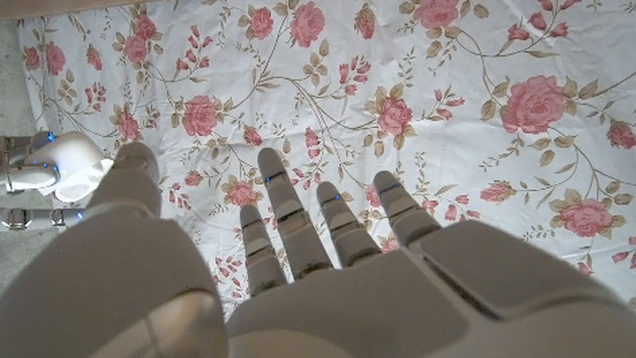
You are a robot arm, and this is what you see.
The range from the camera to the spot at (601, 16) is 0.501 meters.
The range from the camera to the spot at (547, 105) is 0.519 meters.
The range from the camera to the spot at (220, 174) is 0.637 meters.
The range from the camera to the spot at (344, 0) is 0.531 meters.
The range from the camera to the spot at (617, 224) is 0.531 meters.
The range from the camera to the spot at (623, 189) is 0.524 meters.
